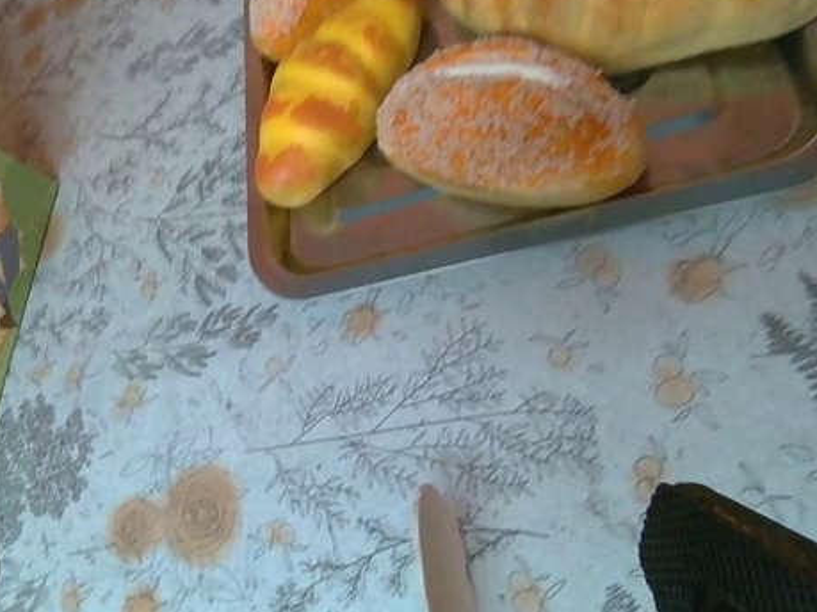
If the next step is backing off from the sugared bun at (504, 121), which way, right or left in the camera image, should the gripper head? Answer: Left.
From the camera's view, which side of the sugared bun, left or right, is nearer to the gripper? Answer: Left.
